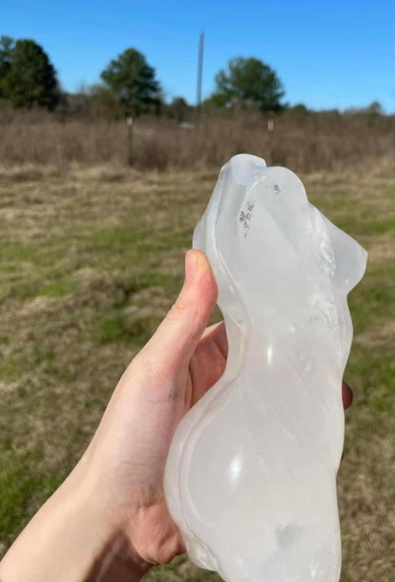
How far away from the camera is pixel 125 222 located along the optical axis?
863 centimetres

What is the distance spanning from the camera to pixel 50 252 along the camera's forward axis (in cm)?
691

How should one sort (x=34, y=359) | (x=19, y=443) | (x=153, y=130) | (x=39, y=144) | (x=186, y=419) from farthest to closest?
(x=153, y=130) > (x=39, y=144) > (x=34, y=359) > (x=19, y=443) > (x=186, y=419)

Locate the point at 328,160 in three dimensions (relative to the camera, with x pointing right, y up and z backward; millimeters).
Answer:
(3428, 3426, -16672)

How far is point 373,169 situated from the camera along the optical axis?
16229mm

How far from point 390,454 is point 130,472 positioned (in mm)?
2275

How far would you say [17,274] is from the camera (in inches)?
241

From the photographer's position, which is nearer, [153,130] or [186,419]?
[186,419]

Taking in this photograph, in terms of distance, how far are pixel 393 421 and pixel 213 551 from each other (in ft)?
8.65

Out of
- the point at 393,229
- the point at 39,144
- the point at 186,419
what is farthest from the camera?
the point at 39,144

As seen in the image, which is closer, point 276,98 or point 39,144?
point 39,144

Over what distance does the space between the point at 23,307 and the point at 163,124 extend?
1604cm

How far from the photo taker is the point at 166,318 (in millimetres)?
1467

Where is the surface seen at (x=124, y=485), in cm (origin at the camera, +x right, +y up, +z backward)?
(-16, -44, -143)

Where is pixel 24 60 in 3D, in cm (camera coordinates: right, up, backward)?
(-684, 908, -2481)

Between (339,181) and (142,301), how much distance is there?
9706 mm

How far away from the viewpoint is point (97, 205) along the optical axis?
9.91 meters

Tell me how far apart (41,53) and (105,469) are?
2646 centimetres

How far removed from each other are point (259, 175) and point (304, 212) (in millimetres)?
127

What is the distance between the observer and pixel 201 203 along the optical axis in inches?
411

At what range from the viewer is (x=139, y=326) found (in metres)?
4.92

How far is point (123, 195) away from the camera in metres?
11.0

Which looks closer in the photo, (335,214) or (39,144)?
(335,214)
